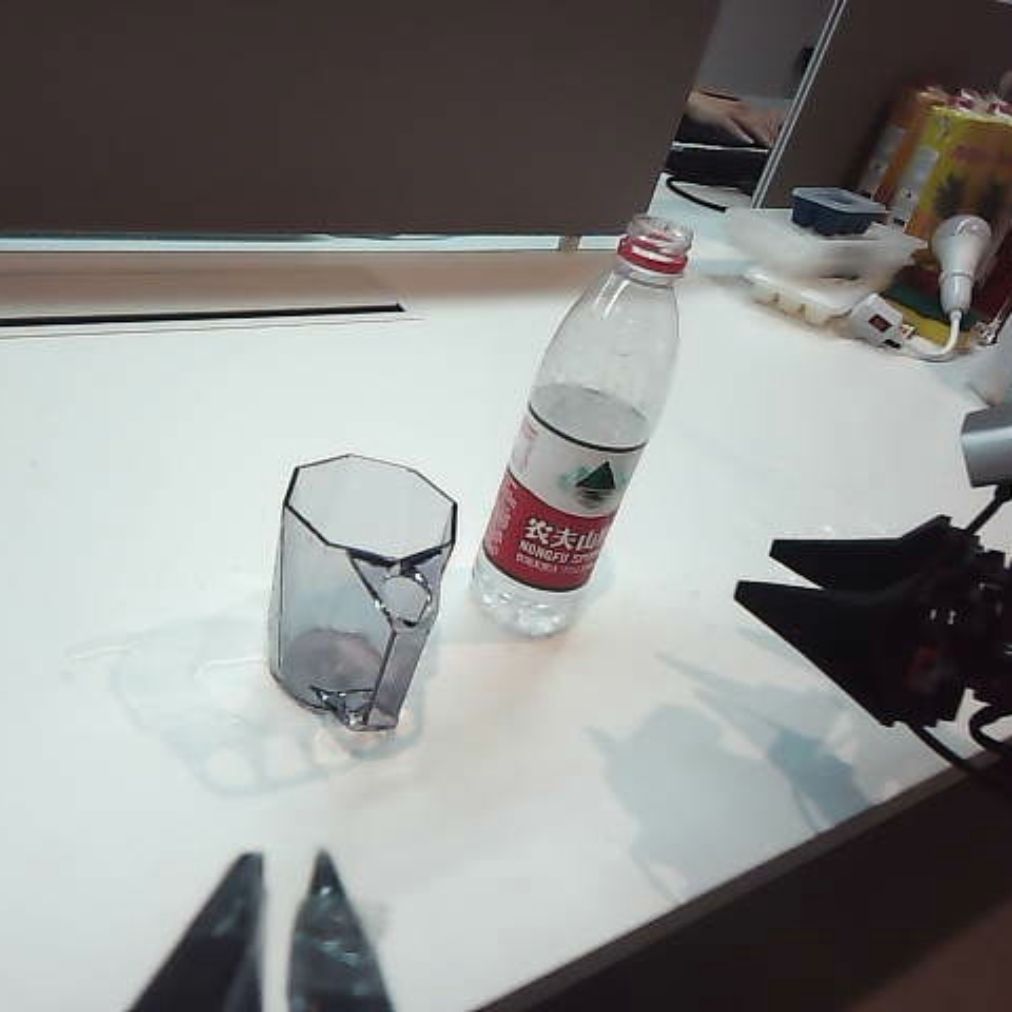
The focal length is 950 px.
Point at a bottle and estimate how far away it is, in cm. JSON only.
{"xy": [599, 391], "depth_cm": 46.1}
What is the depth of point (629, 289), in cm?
45.1
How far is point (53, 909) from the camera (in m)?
0.355
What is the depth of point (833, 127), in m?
1.216
